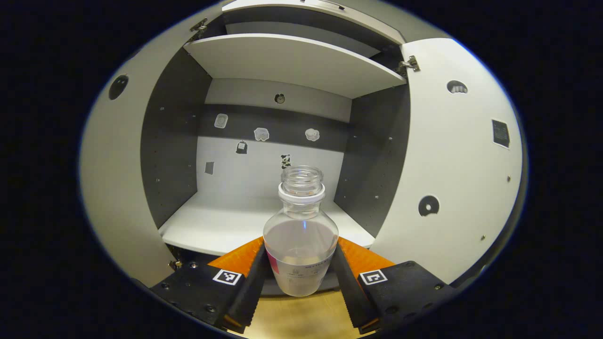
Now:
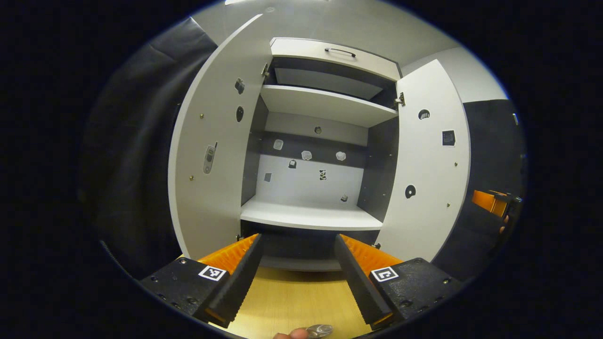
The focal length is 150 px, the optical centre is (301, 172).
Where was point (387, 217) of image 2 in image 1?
[383, 233]
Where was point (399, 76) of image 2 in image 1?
[404, 40]
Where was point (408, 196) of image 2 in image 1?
[424, 212]
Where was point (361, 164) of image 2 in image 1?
[340, 146]
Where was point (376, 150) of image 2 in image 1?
[365, 130]
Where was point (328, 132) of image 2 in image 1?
[295, 101]
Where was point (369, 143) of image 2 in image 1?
[352, 119]
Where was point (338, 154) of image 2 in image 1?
[308, 132]
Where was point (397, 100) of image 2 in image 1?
[405, 64]
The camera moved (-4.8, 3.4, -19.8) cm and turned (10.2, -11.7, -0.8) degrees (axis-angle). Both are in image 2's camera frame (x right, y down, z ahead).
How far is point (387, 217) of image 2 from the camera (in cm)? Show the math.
In image 1: (383, 233)
Lens distortion: too large to triangulate
Estimated depth ≈ 37.5 cm
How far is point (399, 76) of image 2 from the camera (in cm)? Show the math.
In image 1: (404, 40)
Lens distortion: too large to triangulate
Estimated depth ≈ 37.0 cm
